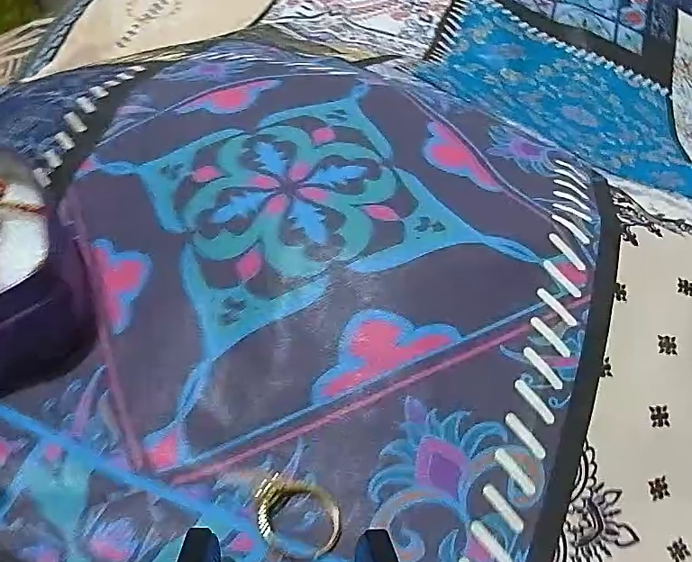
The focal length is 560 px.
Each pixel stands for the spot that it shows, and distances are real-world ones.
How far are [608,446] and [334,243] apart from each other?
0.324ft

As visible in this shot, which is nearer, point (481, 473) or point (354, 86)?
point (481, 473)

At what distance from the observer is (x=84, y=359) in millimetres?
157

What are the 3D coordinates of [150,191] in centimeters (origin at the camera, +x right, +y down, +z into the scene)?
(-6.9, -3.5, 19.1)

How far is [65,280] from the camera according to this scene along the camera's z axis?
15.1cm

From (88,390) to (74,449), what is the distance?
2.0 centimetres

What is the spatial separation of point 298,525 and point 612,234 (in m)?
0.135

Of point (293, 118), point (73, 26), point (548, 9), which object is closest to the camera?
point (293, 118)

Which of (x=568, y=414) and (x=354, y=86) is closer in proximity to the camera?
(x=568, y=414)

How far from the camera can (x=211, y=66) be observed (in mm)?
242

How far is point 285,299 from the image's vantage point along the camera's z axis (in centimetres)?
16.1

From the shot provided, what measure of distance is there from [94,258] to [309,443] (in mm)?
100

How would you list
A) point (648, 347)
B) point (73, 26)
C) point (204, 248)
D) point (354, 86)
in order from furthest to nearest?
point (73, 26), point (354, 86), point (204, 248), point (648, 347)

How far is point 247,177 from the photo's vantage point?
18.7 centimetres

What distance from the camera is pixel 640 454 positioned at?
5.34 inches

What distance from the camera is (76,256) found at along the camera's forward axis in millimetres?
170

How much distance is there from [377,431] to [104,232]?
11.8 centimetres

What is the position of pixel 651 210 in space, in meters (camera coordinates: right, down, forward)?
(0.126, -0.036, 0.206)

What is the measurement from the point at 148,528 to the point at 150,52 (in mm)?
255

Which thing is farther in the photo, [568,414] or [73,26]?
[73,26]

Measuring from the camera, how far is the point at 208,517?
0.128m

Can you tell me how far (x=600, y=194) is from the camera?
7.75 inches

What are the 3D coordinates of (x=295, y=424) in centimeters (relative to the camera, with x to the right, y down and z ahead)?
(-1.3, 3.8, 14.3)
